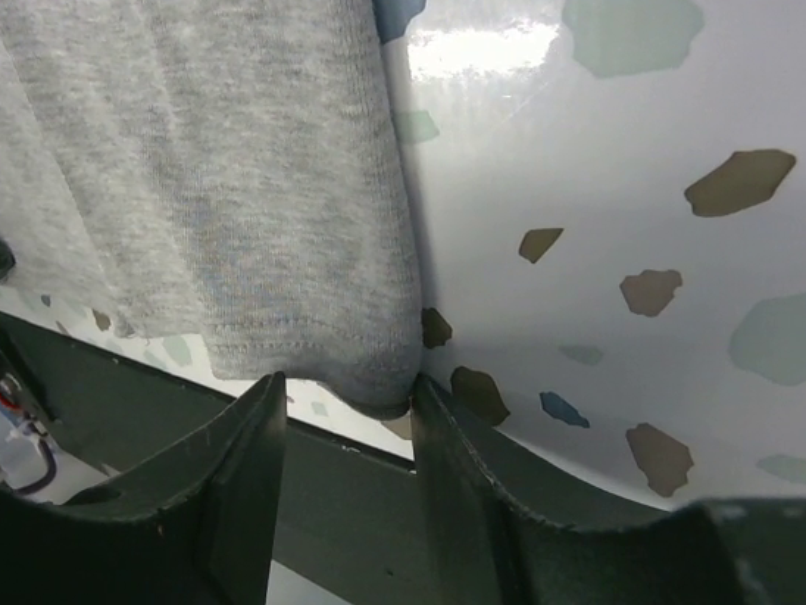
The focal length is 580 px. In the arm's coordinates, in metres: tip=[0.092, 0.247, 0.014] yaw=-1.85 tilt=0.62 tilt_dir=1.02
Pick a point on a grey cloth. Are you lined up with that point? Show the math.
Grey cloth: pixel (168, 125)
Spot straight below the gripper: (349, 389)
Gap right in the image: about -0.051 m
Gap up in the image: about 0.058 m
Image right, in the arm's axes = (cos(yaw), sin(yaw)) = (cos(-1.85), sin(-1.85)) = (-0.276, -0.961)
Image up, in the arm's axes = (-sin(yaw), cos(yaw)) = (0.961, -0.276)
Move = gap right * image right + gap up * image up = -0.051 * (-0.276, -0.961) + 0.058 * (0.961, -0.276) = (0.070, 0.033) m
Target = tip + move = (0.092, 0.247) + (0.070, 0.033) = (0.162, 0.280) m
Distance to move = sqrt(0.070^2 + 0.033^2) = 0.077 m
Lined up (within 0.02 m)? 0.077 >= 0.02, so no
